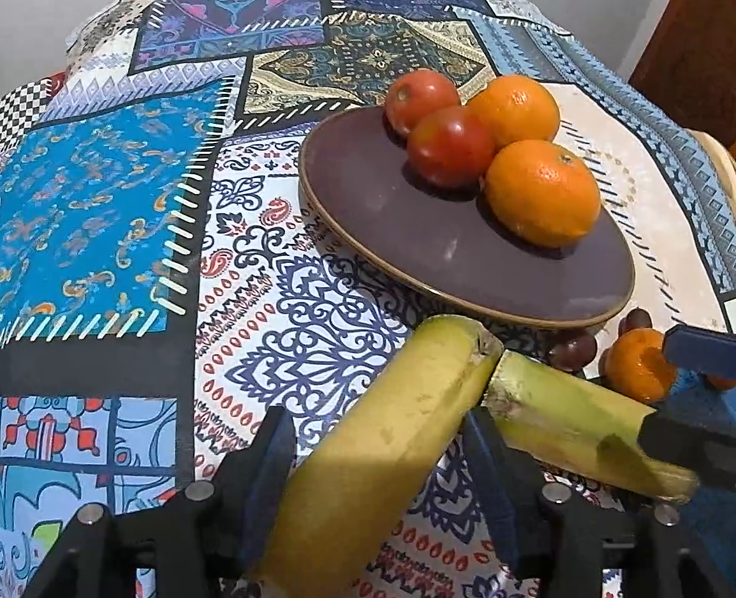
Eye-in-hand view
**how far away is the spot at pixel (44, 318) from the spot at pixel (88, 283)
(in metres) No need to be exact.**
0.03

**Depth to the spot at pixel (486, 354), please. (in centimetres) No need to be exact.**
12

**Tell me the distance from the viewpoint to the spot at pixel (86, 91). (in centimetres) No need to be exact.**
27

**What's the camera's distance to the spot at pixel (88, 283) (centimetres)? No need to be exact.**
15

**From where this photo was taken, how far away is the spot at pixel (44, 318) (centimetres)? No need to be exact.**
14

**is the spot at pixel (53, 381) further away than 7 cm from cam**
yes

